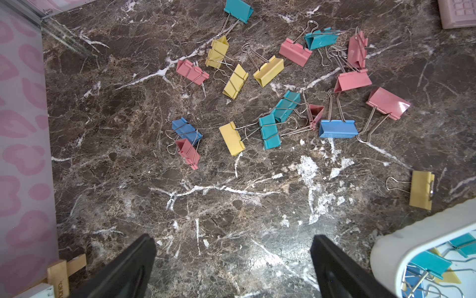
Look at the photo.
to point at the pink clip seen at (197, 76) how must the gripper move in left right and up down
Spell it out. left: six centimetres / up: six centimetres
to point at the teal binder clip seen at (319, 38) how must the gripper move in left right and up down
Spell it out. right: fifteen centimetres / up: twelve centimetres
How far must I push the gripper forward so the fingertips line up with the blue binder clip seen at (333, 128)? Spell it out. nineteen centimetres
